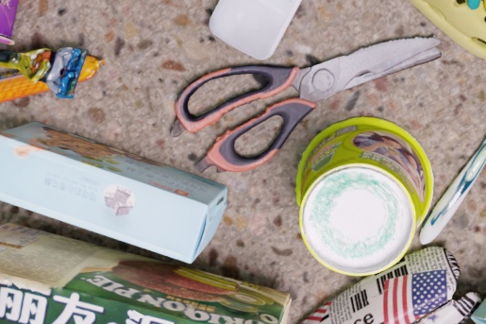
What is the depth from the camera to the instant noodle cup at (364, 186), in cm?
64.5
